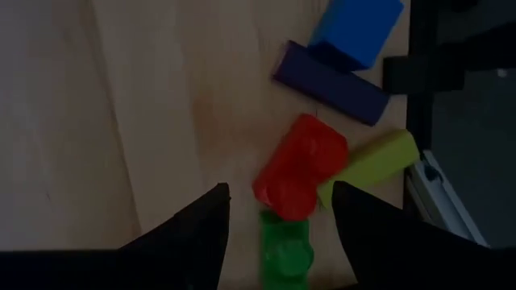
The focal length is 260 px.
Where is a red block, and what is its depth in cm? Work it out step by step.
Location: (309, 159)
Edges: (273, 209), (331, 128)
Apparent span = √((331 - 273)² + (209 - 128)²) = 100 px
Actual span ≈ 6.0 cm
Depth = focal length × actual span / apparent span = 260 × 6.0 / 100 = 15.6 cm
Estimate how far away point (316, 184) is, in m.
0.16
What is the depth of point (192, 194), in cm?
18.0
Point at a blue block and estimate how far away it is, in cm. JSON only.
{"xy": [357, 22], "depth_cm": 13.8}
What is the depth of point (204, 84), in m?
0.16
